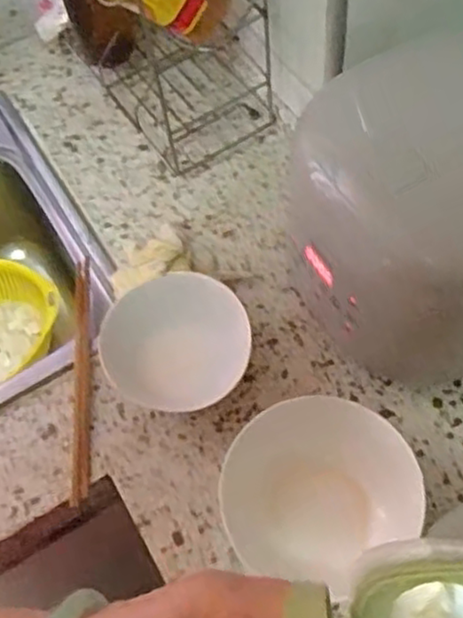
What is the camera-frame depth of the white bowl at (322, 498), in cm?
56.3
